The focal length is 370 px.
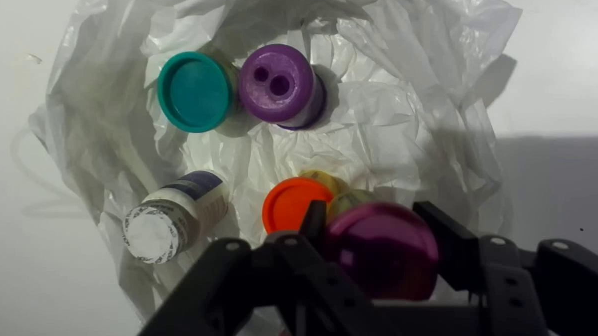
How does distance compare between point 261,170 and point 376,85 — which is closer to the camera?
point 376,85

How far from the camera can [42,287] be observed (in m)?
0.397

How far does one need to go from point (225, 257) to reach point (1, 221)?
0.405 m

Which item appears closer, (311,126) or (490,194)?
(490,194)

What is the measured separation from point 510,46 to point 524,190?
0.096 m

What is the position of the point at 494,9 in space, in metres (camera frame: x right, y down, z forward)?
(0.081, -0.066, 0.151)

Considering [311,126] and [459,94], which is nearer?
[459,94]

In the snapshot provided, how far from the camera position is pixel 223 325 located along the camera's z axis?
0.314ft

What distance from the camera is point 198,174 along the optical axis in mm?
287

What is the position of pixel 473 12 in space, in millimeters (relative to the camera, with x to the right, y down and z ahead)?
(73, -65, 153)

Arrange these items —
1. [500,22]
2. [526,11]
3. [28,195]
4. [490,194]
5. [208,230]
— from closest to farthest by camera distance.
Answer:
1. [500,22]
2. [490,194]
3. [526,11]
4. [208,230]
5. [28,195]

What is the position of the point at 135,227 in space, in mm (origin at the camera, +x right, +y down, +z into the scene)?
(-103, 38, 231)

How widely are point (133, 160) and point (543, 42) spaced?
29.0 centimetres

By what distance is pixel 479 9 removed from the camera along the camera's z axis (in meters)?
0.153

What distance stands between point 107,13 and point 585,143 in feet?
0.985

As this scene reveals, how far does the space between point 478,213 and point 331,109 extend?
4.53 inches

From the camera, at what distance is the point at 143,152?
0.952 feet

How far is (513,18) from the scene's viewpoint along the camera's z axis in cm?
14.9

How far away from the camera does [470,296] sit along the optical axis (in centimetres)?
9.4

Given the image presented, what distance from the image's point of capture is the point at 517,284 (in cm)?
9.3

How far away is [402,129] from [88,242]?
317 millimetres

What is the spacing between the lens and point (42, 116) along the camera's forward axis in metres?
0.225

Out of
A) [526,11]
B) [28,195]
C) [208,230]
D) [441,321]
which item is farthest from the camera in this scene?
[28,195]
